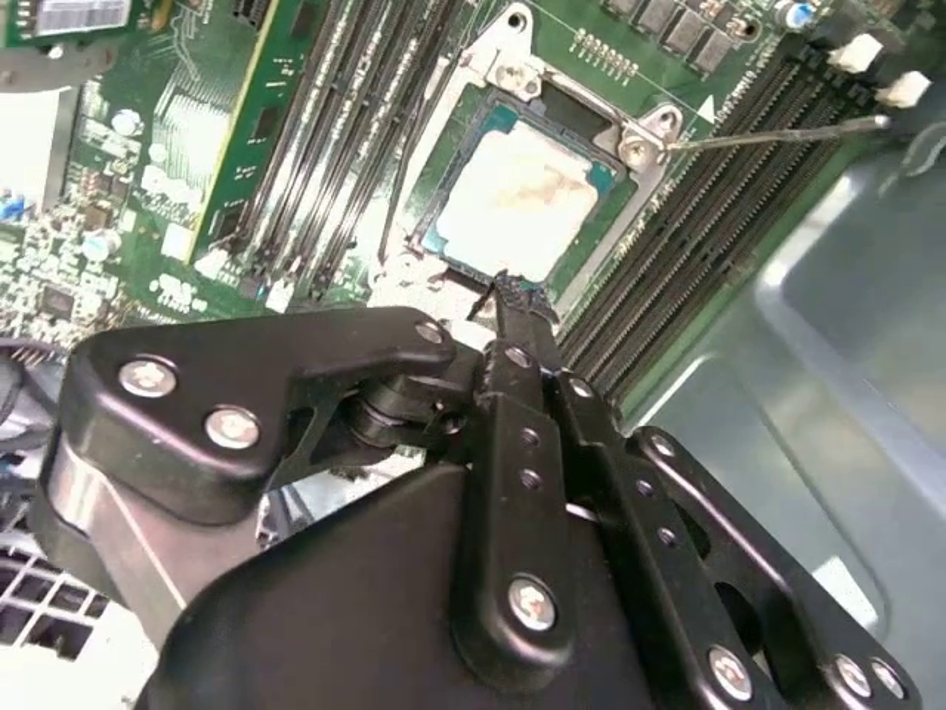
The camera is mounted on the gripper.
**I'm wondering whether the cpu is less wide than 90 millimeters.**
yes

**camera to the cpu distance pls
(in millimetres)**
189 millimeters

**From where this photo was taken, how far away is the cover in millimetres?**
173 millimeters

